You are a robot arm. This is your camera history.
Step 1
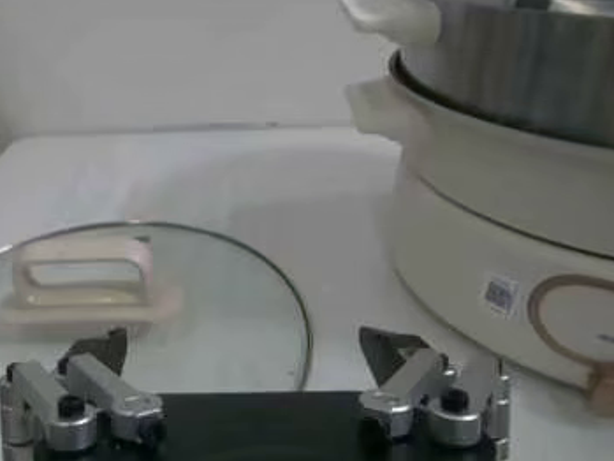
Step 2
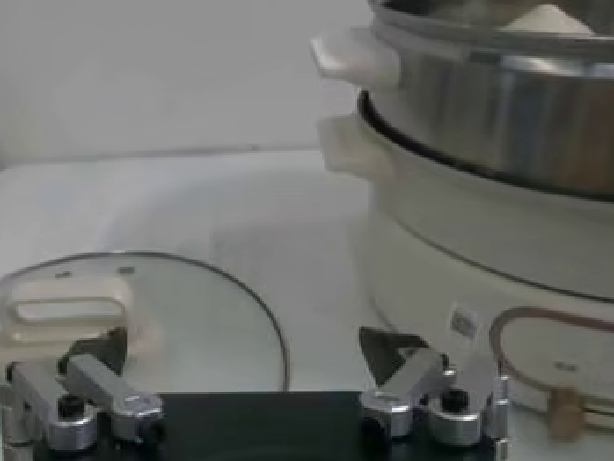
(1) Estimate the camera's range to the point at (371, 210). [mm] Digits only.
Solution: 421
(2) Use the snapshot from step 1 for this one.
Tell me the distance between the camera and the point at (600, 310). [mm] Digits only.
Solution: 312
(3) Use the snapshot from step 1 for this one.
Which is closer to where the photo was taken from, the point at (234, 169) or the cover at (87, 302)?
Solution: cover at (87, 302)
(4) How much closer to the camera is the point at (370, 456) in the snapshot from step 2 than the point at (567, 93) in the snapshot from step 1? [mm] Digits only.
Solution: 119
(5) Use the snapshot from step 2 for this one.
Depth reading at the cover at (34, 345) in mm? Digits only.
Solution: 361
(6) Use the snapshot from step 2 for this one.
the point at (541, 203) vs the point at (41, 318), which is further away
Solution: point at (41, 318)
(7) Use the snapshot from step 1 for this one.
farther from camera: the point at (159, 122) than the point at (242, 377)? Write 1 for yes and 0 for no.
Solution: 1
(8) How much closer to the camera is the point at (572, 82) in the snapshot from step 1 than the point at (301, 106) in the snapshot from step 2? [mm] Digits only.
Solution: 435
